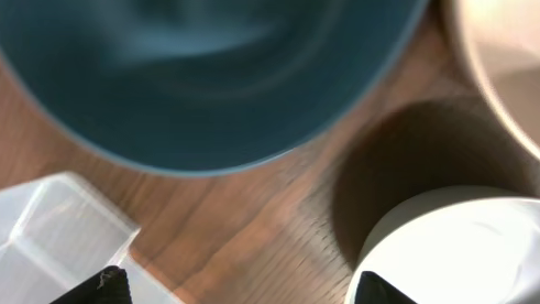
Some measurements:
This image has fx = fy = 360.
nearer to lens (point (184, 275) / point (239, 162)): point (239, 162)
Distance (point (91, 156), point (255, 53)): 12 centimetres
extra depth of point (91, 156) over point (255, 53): 3 centimetres
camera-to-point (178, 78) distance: 19 centimetres
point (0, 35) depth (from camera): 14 centimetres
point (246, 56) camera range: 18 centimetres
